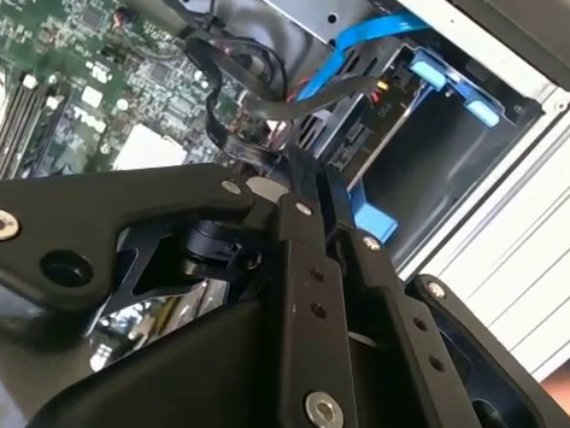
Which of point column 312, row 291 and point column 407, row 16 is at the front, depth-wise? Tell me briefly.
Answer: Point column 312, row 291, it seems.
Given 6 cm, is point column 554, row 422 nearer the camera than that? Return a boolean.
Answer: False
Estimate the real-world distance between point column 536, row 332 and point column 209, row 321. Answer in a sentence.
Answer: My estimate is 46.3 cm.
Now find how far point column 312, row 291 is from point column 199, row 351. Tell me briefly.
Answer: Straight line: 2.4 cm.
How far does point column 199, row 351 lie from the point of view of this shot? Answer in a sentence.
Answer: Its depth is about 7.5 cm.
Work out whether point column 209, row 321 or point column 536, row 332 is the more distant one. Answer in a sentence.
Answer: It's point column 536, row 332.
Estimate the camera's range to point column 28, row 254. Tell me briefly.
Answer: Depth: 6.9 cm.
